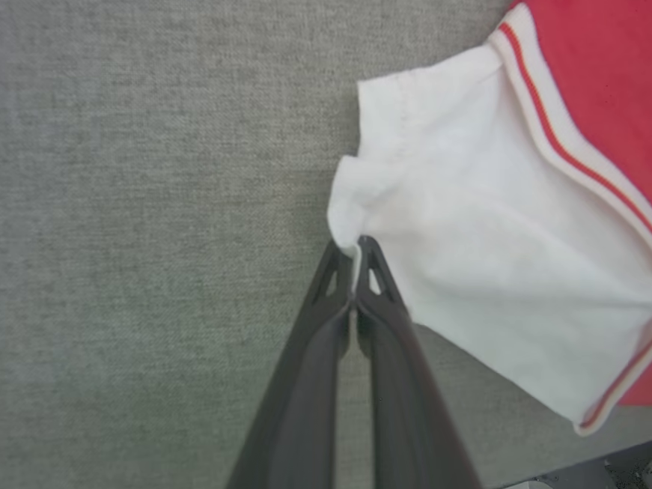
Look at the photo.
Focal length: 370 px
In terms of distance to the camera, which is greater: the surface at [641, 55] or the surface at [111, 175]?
That's the surface at [641, 55].

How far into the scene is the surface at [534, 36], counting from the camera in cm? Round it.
About 11cm.

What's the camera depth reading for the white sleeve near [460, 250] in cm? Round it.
Maybe 11cm.

